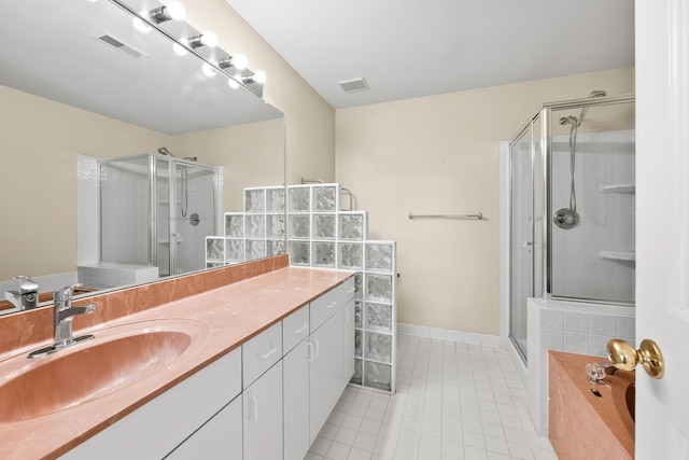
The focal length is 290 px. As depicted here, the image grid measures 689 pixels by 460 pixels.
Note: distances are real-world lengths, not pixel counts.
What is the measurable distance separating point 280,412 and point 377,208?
6.99ft

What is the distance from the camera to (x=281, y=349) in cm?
111

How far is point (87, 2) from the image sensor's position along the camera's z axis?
40.0 inches

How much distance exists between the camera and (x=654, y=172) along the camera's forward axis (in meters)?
0.51

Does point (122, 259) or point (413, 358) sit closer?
point (122, 259)

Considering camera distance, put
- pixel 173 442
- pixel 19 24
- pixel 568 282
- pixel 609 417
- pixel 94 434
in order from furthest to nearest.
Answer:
pixel 568 282 > pixel 609 417 > pixel 19 24 > pixel 173 442 > pixel 94 434

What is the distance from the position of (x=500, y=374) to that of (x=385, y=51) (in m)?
2.51

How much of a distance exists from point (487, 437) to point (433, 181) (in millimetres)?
1971

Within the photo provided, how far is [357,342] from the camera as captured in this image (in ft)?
6.65

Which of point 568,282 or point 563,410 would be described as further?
point 568,282

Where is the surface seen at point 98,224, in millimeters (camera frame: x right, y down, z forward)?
(-885, -19, 1039)

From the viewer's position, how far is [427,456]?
4.72ft

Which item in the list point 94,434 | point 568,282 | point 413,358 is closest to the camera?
point 94,434

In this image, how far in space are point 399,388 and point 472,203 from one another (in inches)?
65.7

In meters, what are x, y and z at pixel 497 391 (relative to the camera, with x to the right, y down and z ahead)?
(1.04, 1.10, 1.96)

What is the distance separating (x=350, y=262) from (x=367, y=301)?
0.96ft

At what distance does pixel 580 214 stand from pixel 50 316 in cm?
292

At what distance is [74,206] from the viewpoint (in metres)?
0.98

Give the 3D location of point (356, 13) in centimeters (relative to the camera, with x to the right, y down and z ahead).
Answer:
(7, -126, 169)

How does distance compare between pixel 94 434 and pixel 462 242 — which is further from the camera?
pixel 462 242

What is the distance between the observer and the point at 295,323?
1.21 m

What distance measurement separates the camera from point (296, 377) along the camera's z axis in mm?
1211

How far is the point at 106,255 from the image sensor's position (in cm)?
107
